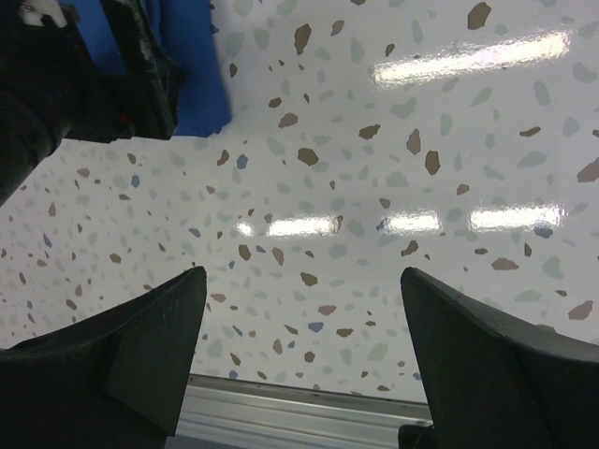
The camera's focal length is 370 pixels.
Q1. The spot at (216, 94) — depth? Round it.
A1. 0.35 m

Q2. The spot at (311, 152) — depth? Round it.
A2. 0.35 m

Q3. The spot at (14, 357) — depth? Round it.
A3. 0.05 m

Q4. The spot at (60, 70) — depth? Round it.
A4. 0.22 m

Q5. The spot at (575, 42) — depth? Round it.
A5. 0.26 m

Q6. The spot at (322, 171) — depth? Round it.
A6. 0.35 m

